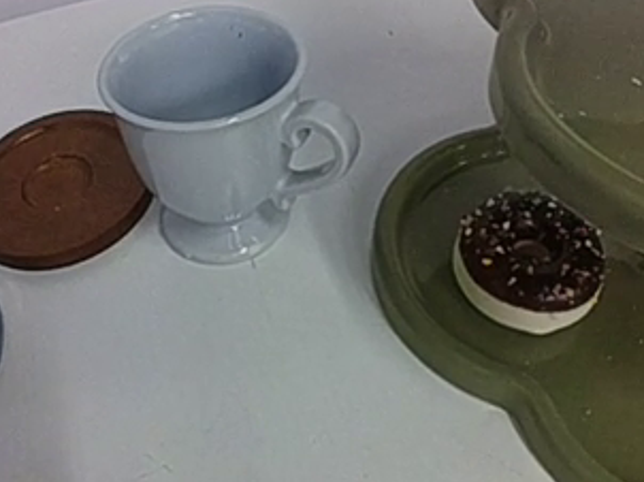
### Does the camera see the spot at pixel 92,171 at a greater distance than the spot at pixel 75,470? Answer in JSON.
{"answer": true}

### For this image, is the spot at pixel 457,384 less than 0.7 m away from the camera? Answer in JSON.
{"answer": true}

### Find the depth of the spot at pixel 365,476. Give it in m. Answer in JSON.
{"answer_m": 0.274}

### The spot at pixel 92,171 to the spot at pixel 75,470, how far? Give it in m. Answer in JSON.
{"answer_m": 0.167}

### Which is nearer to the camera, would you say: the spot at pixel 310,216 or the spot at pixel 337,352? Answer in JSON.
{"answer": "spot at pixel 337,352"}

